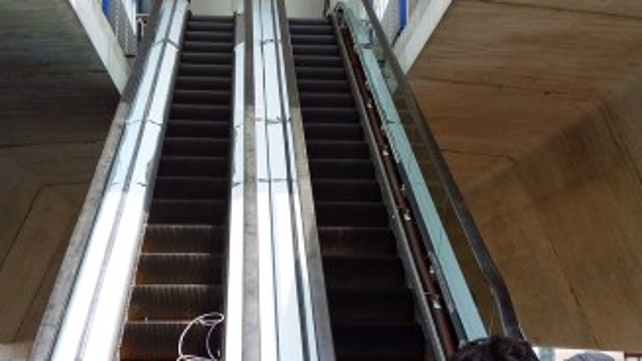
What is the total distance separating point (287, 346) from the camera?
3803 millimetres

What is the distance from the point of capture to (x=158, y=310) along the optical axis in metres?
4.76

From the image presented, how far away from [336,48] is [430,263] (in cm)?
464

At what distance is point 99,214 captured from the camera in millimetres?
4781

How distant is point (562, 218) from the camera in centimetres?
862

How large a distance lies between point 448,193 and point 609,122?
279 centimetres

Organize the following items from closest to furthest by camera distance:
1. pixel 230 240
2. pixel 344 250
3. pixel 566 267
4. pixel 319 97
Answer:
pixel 230 240, pixel 344 250, pixel 319 97, pixel 566 267

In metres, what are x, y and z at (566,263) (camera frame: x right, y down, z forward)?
(2.37, 0.81, 9.11)

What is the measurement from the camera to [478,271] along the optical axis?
4.05m

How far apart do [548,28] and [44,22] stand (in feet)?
10.4

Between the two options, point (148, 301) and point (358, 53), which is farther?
point (358, 53)

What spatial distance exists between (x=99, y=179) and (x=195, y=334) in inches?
43.9

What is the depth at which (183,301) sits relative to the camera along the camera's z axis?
477 centimetres

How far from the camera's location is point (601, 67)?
639cm

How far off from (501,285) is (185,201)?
8.37ft

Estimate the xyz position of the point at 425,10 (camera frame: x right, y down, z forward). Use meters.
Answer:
(0.73, -1.19, 6.66)

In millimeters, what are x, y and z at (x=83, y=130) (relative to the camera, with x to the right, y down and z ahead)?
(-2203, -462, 8734)

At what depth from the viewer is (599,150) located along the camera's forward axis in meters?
7.30

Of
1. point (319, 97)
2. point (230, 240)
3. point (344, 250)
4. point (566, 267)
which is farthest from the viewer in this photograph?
point (566, 267)

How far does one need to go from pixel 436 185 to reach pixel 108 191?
1.76 meters

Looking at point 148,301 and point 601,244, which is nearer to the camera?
point 148,301

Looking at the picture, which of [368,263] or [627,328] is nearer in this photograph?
[368,263]

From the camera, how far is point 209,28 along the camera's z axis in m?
9.58
